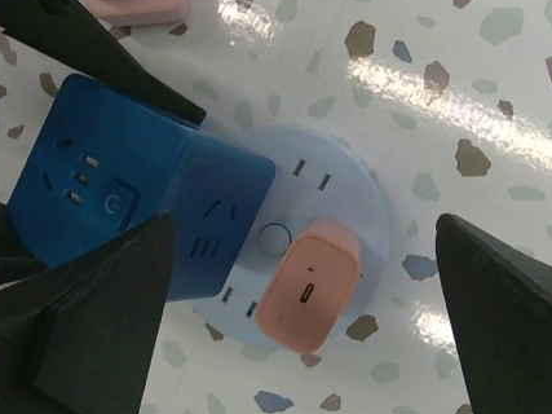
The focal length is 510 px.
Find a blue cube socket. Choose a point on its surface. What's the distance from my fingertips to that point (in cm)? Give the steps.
Where the fingertips would meet: pixel (301, 227), depth ≈ 14.9 cm
Blue cube socket: pixel (113, 163), depth ≈ 15.6 cm
Ahead = object depth - fingertip depth = 15.6 - 14.9 = 0.7 cm
Right of the fingertips ≈ -5.8 cm
Down from the fingertips ≈ -1.9 cm
Distance = √(ahead² + right² + down²) = √(0.7² + (-5.8)² + (-1.9)²) = 6.1 cm
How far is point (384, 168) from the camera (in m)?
0.247
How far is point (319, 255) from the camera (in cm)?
18.1
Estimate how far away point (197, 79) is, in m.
0.256
